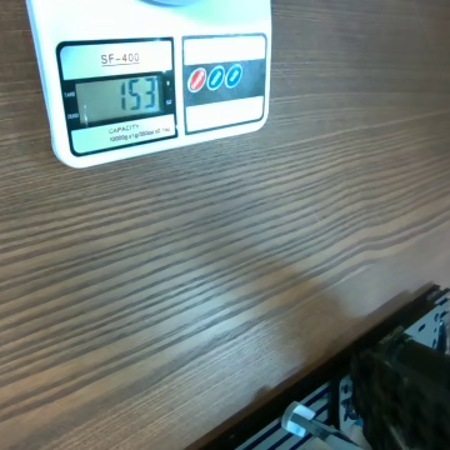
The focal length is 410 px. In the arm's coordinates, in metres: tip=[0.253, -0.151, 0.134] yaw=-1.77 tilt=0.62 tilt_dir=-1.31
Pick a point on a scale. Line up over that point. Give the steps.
Scale: at (155, 66)
Spot straight below the gripper: (24, 241)
Gap right in the picture ≈ 0.070 m
Gap up in the picture ≈ 0.094 m
Picture right, in the arm's axes = (cos(yaw), sin(yaw)) = (cos(-1.77), sin(-1.77)) = (-0.198, -0.980)
Picture up, in the arm's axes = (-sin(yaw), cos(yaw)) = (0.980, -0.198)
Move = gap right × picture right + gap up × picture up = 0.070 × (-0.198, -0.980) + 0.094 × (0.980, -0.198) = (0.078, -0.087) m
Goal = tip + move = (0.253, -0.151) + (0.078, -0.087) = (0.331, -0.238) m
Length of the move = √(0.078² + (-0.087)²) = 0.117 m
Lined up before moving (within 0.02 m)? 0.117 ≥ 0.02, so no
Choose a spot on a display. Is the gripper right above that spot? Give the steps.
Display: at (125, 98)
Spot straight below the gripper: (24, 241)
Gap right in the picture ≈ 0.052 m
Gap up in the picture ≈ 0.076 m
Picture right, in the arm's axes = (cos(yaw), sin(yaw)) = (cos(-1.77), sin(-1.77)) = (-0.198, -0.980)
Picture up, in the arm's axes = (-sin(yaw), cos(yaw)) = (0.980, -0.198)
Move = gap right × picture right + gap up × picture up = 0.052 × (-0.198, -0.980) + 0.076 × (0.980, -0.198) = (0.064, -0.066) m
Goal = tip + move = (0.253, -0.151) + (0.064, -0.066) = (0.317, -0.217) m
Length of the move = √(0.064² + (-0.066)²) = 0.092 m
Lined up (within 0.02 m)? 0.092 ≥ 0.02, so no
